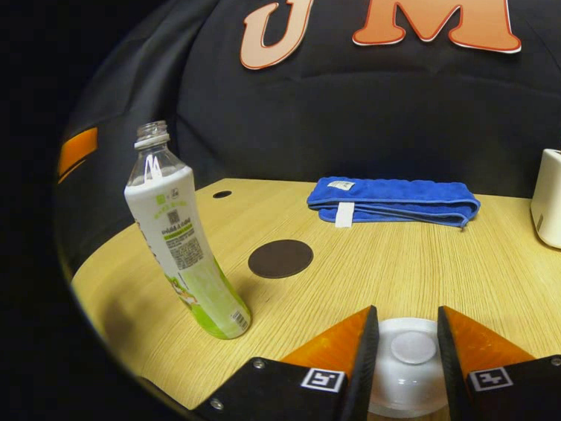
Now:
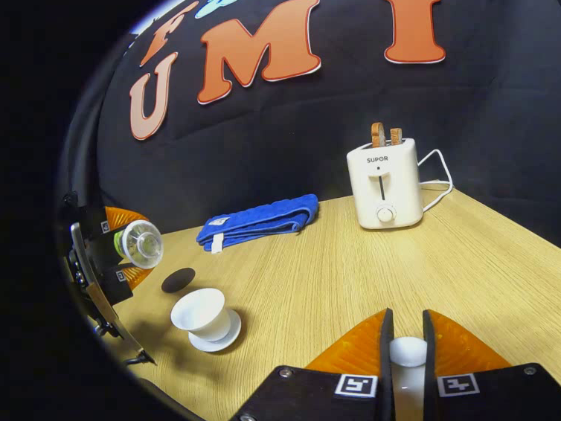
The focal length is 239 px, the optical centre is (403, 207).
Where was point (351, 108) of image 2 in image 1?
[535, 106]
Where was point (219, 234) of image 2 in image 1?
[348, 203]
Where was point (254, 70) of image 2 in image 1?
[439, 27]
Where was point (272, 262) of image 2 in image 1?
[448, 266]
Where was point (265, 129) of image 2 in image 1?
[439, 95]
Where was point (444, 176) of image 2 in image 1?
out of view
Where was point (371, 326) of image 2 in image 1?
on the gripper
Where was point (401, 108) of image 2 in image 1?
out of view
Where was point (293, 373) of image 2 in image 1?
on the gripper
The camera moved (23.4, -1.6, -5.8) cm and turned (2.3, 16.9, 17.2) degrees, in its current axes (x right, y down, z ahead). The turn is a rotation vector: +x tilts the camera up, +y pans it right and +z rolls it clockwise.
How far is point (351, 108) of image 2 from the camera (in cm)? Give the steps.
In image 1: (535, 106)
Lens distortion: too large to triangulate
Depth ~ 59.8 cm
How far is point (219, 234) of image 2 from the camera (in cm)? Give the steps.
In image 1: (348, 203)
Lens distortion: too large to triangulate
Depth ~ 46.9 cm
